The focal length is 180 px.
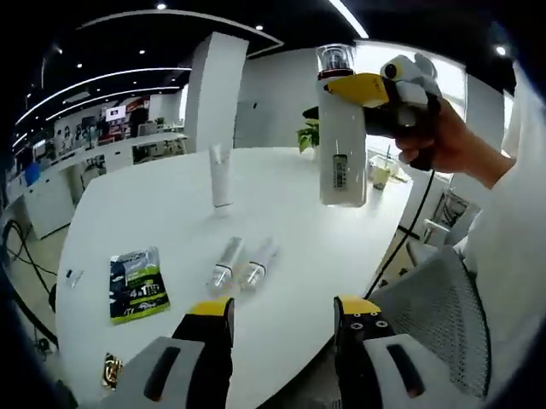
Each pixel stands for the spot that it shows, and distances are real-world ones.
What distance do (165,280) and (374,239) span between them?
1.562ft

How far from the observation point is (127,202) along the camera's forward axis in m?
0.411

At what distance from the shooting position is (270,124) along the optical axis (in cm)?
289.2

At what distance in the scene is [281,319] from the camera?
0.718 ft

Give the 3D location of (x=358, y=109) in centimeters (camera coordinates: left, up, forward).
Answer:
(-6.2, 8.4, 11.5)

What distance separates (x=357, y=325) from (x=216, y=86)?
2.975 meters

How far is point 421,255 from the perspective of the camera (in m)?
0.949

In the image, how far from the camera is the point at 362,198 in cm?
12.8

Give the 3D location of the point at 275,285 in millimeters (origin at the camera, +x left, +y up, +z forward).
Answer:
(9, -112, 272)

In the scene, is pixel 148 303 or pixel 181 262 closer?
pixel 148 303

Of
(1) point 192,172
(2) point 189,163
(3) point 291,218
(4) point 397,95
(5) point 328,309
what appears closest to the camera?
(4) point 397,95

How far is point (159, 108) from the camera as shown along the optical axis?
390.2cm

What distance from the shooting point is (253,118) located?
10.012 feet

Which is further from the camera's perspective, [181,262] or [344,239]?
[344,239]

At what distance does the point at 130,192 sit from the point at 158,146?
387.7 cm

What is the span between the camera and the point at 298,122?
2577 millimetres

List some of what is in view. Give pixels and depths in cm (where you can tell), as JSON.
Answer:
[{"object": "tall white bottle", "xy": [341, 162], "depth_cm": 12.5}, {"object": "white tube", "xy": [221, 175], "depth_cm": 37.7}, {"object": "round white table", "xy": [290, 213], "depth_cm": 48.6}, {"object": "small gold packet", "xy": [111, 372]}, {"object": "green sachet", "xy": [137, 284], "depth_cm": 20.9}]

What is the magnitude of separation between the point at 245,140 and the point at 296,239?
3415 mm
